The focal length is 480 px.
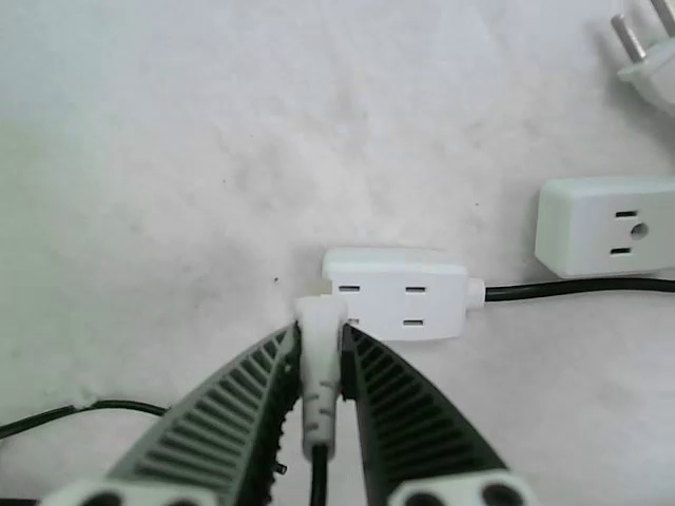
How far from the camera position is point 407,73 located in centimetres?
13.1

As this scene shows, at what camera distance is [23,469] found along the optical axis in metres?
0.201

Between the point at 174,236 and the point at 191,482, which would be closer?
the point at 191,482

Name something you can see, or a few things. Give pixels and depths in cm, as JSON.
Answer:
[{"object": "loose plug", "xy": [643, 53], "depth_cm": 12.9}, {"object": "white two-prong plug", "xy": [317, 372], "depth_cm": 12.1}, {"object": "white outlet block", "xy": [396, 296], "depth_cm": 15.8}]

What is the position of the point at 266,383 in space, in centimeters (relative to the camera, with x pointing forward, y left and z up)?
(10.5, 1.3, -3.0)

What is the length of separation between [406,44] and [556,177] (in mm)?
59

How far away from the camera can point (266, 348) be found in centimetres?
11.9

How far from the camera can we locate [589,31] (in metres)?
0.128

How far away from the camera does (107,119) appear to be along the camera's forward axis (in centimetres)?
14.4

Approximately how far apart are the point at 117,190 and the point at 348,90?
0.260 ft

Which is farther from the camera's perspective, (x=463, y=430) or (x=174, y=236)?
(x=174, y=236)

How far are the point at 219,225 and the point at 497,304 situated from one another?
0.313 feet

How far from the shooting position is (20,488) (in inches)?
8.10

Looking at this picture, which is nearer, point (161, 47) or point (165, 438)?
point (165, 438)

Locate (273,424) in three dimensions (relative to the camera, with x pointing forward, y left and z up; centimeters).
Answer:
(9.8, 1.1, -3.6)

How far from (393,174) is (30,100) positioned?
4.37 inches

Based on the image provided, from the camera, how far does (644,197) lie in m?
0.142

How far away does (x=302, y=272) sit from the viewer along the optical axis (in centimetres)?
15.8
